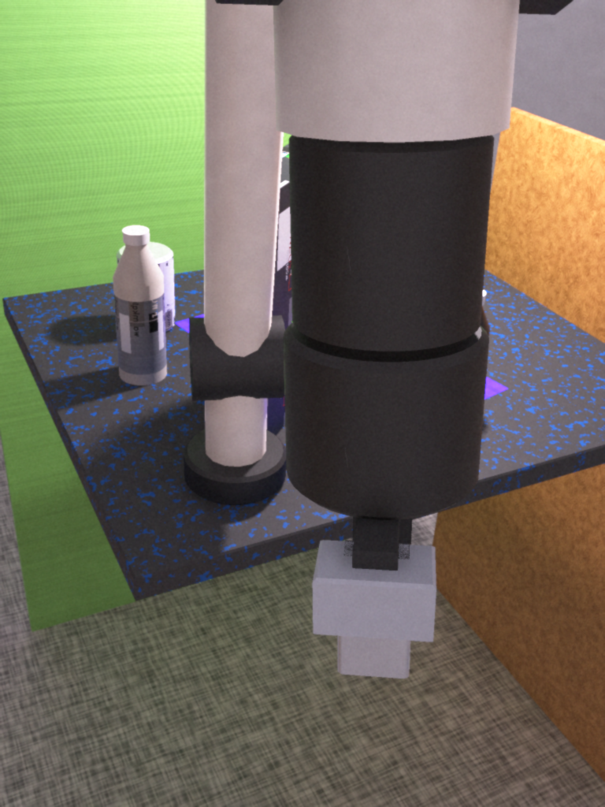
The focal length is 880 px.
Question: is the bottle seen at (139, 311) closer than 100 inches to the camera
Reply YES or NO.
Answer: YES

Question: What's the range from the camera to the surface at (202, 436) (inches)? No need to be exact. Tell me briefly.
Answer: Roughly 37 inches.

Question: i need the depth for the surface at (135, 239)
In inches, please. No need to be exact. Tell me briefly.
Answer: The depth is 39 inches.

Question: Let me know whether the surface at (157, 630) is farther from the camera than 200 inches. Reply YES or NO.
Answer: NO

Question: Tell me the distance from the viewpoint to the surface at (275, 355). In inches, please. No need to be exact. Tell me briefly.
Answer: It's 32 inches away.

Question: Would you say the surface at (86, 619) lies more than 30 inches from where the camera is? Reply YES or NO.
Answer: YES

